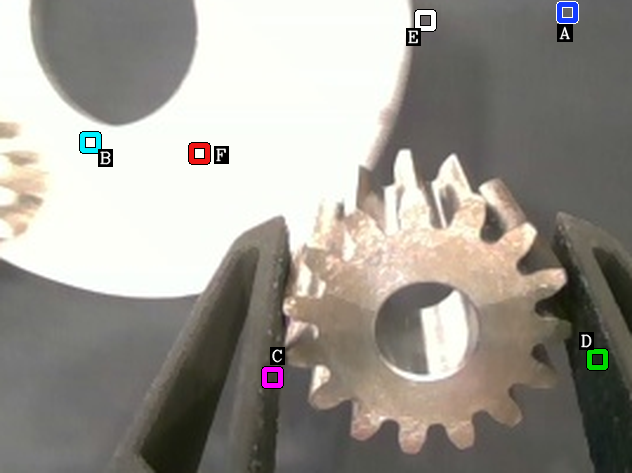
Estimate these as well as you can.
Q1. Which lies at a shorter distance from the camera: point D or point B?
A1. point D

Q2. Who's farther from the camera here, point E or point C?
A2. point E

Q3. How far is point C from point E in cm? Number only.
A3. 12.5

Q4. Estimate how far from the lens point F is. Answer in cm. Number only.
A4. 19.7

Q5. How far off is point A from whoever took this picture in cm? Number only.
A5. 18.5

